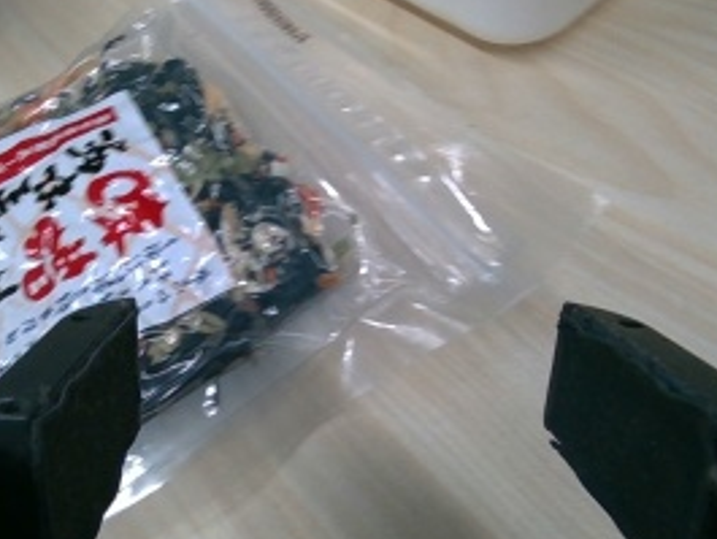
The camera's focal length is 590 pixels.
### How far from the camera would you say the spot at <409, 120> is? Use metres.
0.198 meters

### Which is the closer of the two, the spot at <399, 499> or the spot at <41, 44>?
the spot at <399, 499>

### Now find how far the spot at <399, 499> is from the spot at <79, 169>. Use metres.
0.136 meters

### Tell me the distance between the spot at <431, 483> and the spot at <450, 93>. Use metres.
0.126 meters

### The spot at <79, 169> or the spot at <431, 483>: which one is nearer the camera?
the spot at <431, 483>

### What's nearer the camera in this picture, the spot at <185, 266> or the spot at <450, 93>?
the spot at <185, 266>

